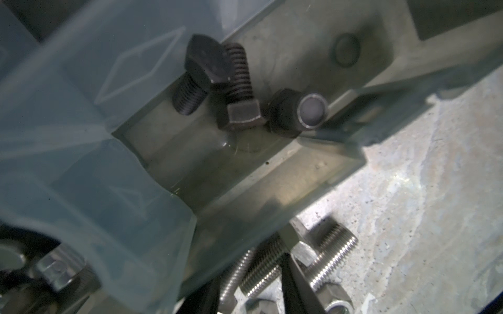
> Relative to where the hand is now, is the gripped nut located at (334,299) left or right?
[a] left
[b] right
b
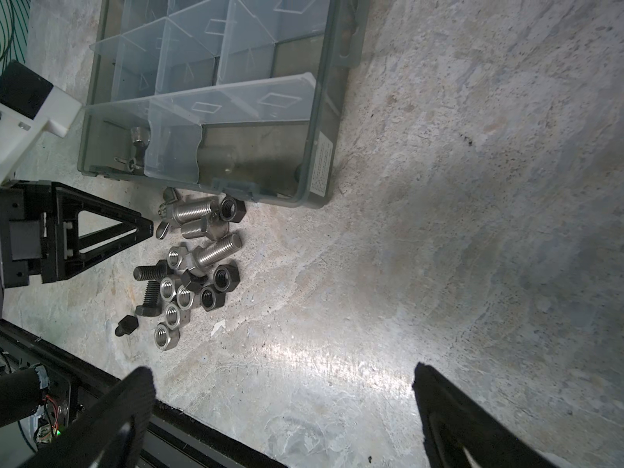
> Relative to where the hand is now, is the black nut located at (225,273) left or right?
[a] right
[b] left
b
